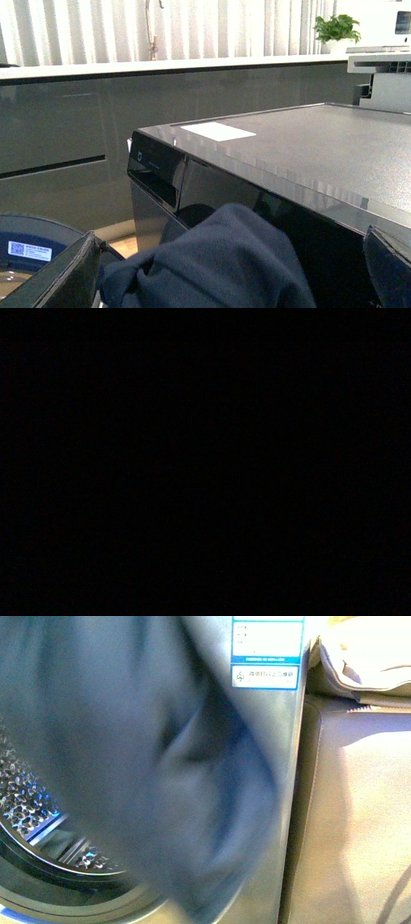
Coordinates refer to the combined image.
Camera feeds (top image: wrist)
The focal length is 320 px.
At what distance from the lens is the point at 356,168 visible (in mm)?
373

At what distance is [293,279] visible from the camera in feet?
0.72

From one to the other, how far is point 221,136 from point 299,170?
0.19 metres

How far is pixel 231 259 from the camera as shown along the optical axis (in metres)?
0.21

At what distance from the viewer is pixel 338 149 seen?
45.1 cm

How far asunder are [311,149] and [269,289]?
11.04 inches

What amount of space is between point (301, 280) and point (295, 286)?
17mm

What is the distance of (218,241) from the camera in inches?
8.73

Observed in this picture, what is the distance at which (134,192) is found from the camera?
594 mm

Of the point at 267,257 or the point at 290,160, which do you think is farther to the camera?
the point at 290,160

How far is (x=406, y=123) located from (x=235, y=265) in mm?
546

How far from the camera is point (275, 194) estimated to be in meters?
0.29

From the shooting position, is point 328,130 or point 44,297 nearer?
point 44,297

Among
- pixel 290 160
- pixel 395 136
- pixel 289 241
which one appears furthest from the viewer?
pixel 395 136

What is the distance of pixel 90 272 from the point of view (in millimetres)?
90

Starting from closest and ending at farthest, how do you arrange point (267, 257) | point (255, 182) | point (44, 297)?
point (44, 297) < point (267, 257) < point (255, 182)

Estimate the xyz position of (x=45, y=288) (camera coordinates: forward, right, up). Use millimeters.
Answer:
(71, -37, -31)

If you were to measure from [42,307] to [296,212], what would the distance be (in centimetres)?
23.1

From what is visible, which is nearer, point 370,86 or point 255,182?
point 255,182

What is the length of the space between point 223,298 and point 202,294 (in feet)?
0.04

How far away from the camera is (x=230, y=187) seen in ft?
1.15

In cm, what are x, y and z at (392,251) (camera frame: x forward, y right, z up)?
(8.6, 5.0, -2.6)

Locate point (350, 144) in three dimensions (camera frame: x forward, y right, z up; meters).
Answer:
(0.473, 0.211, 0.013)
